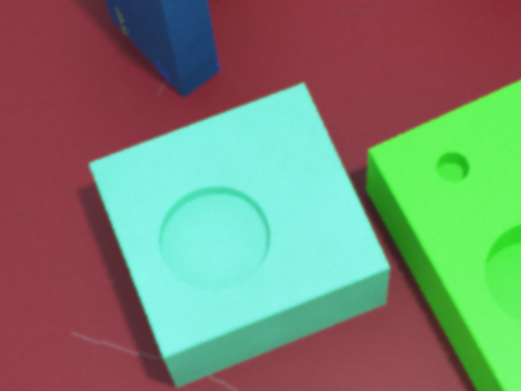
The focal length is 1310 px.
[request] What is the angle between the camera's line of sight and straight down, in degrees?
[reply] 23 degrees.
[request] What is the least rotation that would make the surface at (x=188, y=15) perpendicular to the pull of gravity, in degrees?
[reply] 90 degrees.
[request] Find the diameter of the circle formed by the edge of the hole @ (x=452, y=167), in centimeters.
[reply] 1 cm.
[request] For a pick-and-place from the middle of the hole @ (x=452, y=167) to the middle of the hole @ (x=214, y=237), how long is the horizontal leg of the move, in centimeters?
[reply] 7 cm.
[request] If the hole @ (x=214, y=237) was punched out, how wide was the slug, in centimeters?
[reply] 3 cm.
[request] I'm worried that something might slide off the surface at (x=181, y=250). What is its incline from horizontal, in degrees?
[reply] 0 degrees.
